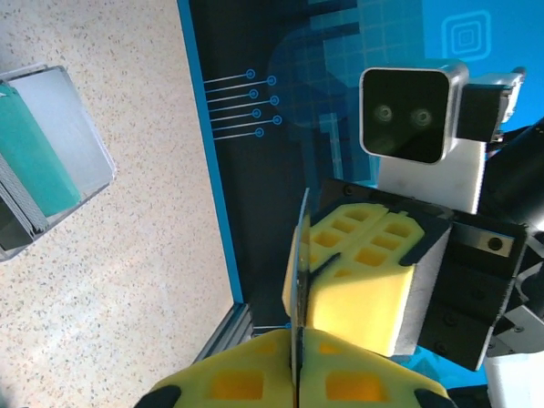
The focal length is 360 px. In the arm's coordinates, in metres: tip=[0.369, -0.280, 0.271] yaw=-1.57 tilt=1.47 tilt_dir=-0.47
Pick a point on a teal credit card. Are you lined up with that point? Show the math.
Teal credit card: pixel (27, 150)
Going straight down, the gripper lands: left of the picture
Offset right in the picture ≈ 0.032 m
Offset up in the picture ≈ 0.150 m
Picture right, in the arm's axes = (cos(yaw), sin(yaw)) = (cos(-1.57), sin(-1.57)) = (0.001, -1.000)
Picture up, in the arm's axes = (-sin(yaw), cos(yaw)) = (1.000, 0.001)
Move = offset right · picture right + offset up · picture up = 0.032 · (0.001, -1.000) + 0.150 · (1.000, 0.001) = (0.150, -0.032) m
Target = tip + move = (0.369, -0.280) + (0.150, -0.032) = (0.519, -0.312) m
Distance to move = √(0.150² + (-0.032)²) = 0.153 m
Lined up (within 0.02 m)? 0.153 ≥ 0.02, so no
